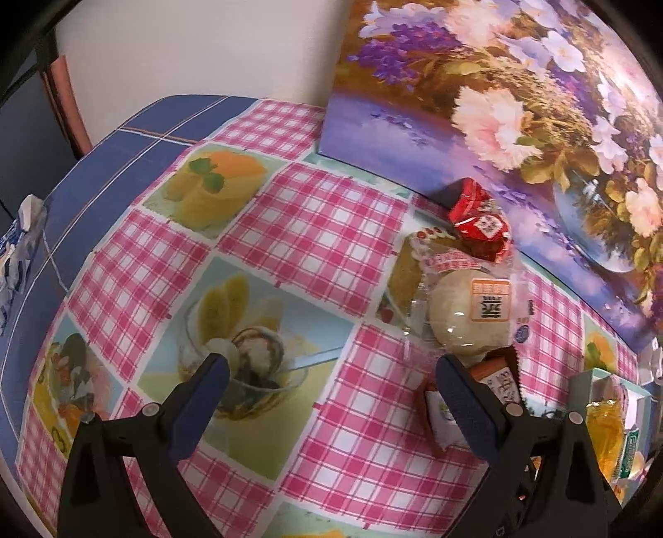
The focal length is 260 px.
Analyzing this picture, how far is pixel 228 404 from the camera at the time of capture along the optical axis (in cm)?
13.4

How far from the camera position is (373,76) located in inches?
6.52

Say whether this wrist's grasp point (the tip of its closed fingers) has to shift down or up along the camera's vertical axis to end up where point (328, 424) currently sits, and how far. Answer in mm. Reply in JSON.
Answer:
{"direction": "down", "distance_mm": 49}

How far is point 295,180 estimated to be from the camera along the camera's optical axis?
219 millimetres

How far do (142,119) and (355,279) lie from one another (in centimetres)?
48.9

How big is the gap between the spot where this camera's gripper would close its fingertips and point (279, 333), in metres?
0.04

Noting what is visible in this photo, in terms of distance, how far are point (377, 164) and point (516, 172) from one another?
13.5cm

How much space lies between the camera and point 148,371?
0.14m

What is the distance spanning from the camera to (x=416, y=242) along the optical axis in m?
0.20

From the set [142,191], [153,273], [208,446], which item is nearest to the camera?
[208,446]

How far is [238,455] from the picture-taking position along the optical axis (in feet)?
0.39

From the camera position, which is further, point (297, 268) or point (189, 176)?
point (189, 176)

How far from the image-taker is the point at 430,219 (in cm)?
21.3

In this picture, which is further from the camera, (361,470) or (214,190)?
(214,190)

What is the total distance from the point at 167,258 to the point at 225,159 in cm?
12.8

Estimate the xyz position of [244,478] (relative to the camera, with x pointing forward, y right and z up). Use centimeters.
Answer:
(11.3, -5.2, -11.7)

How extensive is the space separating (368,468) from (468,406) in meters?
0.09

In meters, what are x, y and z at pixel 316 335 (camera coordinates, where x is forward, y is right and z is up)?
(0.159, -0.009, -0.032)

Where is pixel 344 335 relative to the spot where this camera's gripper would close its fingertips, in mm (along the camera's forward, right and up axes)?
(30, 9, 2)

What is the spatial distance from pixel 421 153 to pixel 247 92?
313 millimetres

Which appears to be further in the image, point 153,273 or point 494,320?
point 153,273

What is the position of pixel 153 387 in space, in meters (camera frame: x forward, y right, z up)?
(0.130, -0.119, -0.070)

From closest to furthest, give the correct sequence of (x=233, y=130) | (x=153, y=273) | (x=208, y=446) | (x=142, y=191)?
(x=208, y=446)
(x=153, y=273)
(x=142, y=191)
(x=233, y=130)

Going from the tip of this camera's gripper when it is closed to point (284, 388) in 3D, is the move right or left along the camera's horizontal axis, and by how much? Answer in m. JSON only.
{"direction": "left", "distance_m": 0.028}

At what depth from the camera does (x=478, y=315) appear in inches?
5.22

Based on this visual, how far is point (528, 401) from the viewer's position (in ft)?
0.47

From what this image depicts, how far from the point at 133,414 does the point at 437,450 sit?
20.6 cm
